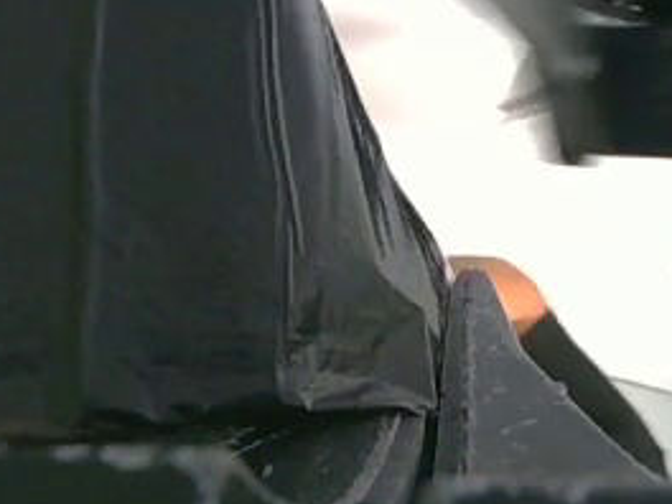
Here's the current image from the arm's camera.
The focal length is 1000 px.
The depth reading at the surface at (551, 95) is 0.331 m.
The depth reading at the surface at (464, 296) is 0.127 m.
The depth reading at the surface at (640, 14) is 0.323 m.
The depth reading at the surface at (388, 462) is 0.079 m.
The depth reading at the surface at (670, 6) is 0.318 m.
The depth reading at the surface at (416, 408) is 0.092 m.
